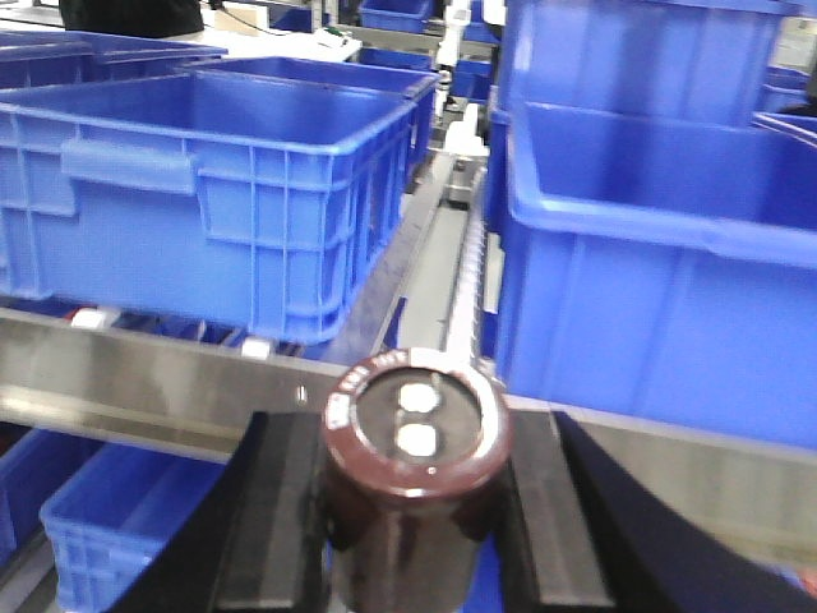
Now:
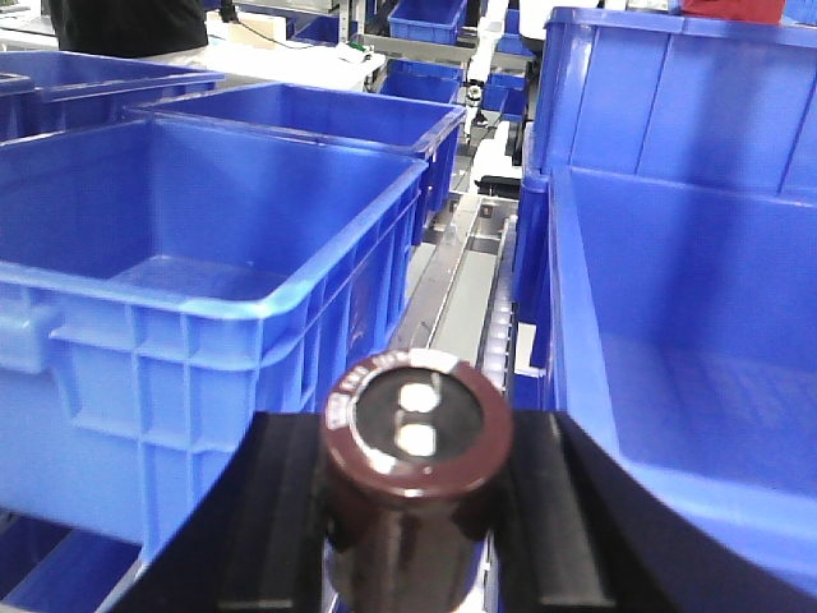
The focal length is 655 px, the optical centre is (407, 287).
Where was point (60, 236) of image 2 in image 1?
hidden
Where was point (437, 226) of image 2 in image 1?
[417, 179]
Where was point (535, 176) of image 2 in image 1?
[499, 112]
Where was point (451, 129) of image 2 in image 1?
[430, 88]
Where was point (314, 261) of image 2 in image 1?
[355, 136]
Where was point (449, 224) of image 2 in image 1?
[428, 171]
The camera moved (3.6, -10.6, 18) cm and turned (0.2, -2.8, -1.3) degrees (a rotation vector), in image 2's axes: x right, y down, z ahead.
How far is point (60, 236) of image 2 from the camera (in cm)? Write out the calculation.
Match in image 1: hidden, so can't triangulate
Depth: about 59.0 cm
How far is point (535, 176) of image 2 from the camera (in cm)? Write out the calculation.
Match in image 1: (499, 112)
Lens distortion: small
With the camera's turn undone = (499, 112) rotated by (-0.2, 2.8, 1.3) degrees = (536, 116)
Parallax in y = 116 - 176 = -60 px
Pixels from centre = 116 - 287 = -171 px
Depth = (focal length * move down - pixels from centre * move ahead) / parallax = (655 * (-10.6) - (-171) * 18) / (-60) = (-6943 - (-3078)) / (-60) = -3865 / (-60) = 64.4 cm
